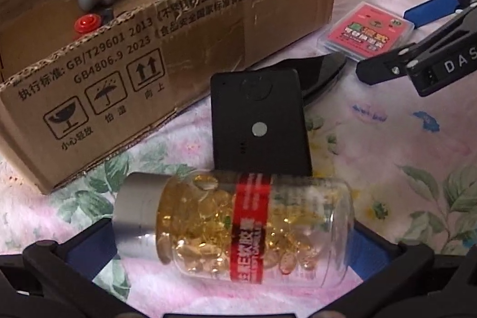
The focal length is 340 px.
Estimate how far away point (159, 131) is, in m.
0.201
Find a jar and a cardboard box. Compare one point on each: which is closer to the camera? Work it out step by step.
Jar: pixel (216, 224), depth ~ 12.0 cm
Cardboard box: pixel (59, 103), depth ~ 14.5 cm
Depths: 12.0 < 14.5
Answer: jar
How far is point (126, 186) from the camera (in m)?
0.134
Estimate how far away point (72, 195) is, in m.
0.175
